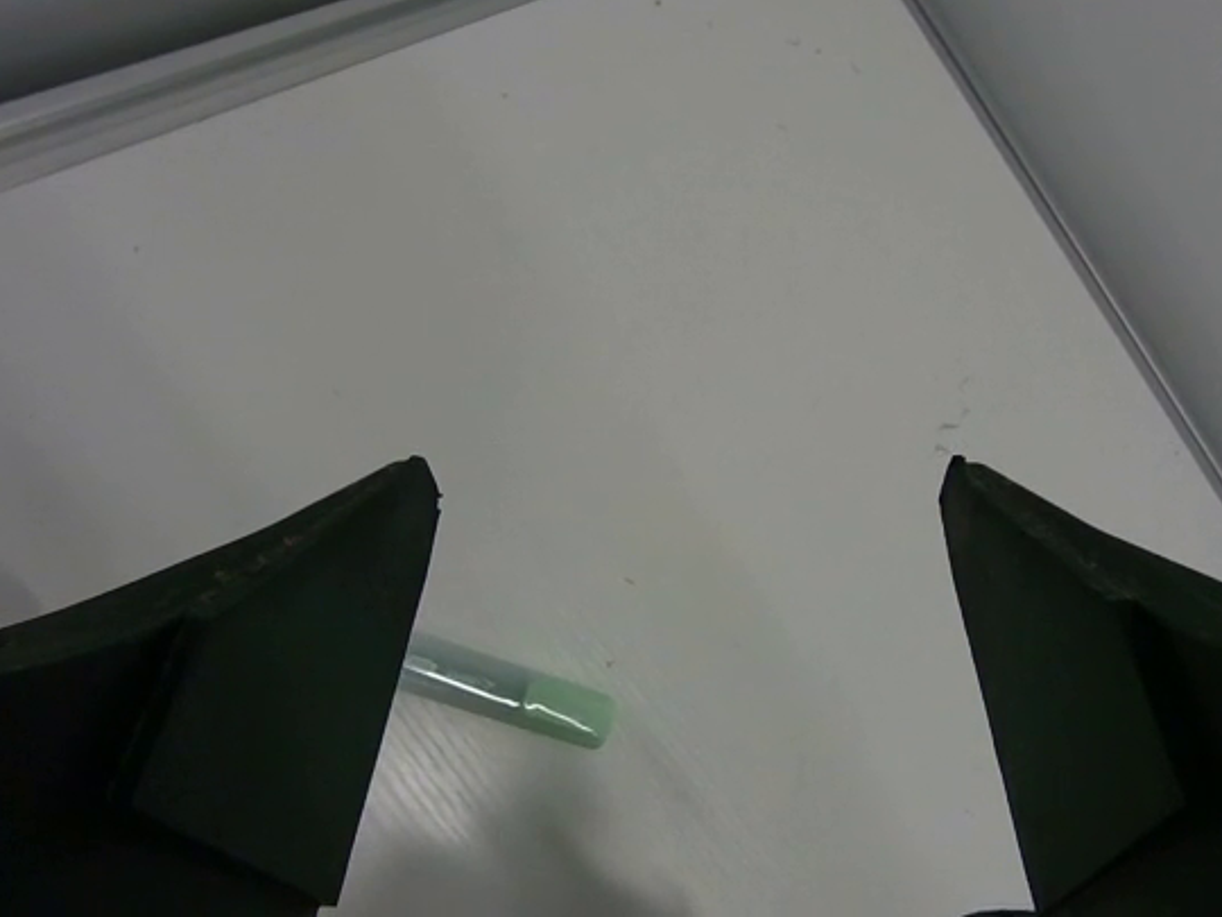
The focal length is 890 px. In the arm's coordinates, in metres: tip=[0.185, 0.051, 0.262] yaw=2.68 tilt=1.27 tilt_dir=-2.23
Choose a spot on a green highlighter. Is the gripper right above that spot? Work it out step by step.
Green highlighter: pixel (449, 673)
Going straight down, the gripper lands at: (354, 608)
Error right in the picture ≈ 0.040 m
Error up in the picture ≈ -0.025 m
Picture right, in the arm's axes = (cos(yaw), sin(yaw)) = (cos(2.68), sin(2.68)) = (-0.895, 0.445)
Picture up, in the arm's axes = (-sin(yaw), cos(yaw)) = (-0.445, -0.895)
Move = error right * picture right + error up * picture up = 0.040 * (-0.895, 0.445) + (-0.025) * (-0.445, -0.895) = (-0.025, 0.040) m
Goal = tip + move = (0.185, 0.051) + (-0.025, 0.040) = (0.160, 0.091) m
Length of the move = sqrt((-0.025)^2 + 0.040^2) = 0.047 m
Lined up (within 0.02 m)? 0.047 >= 0.02, so no
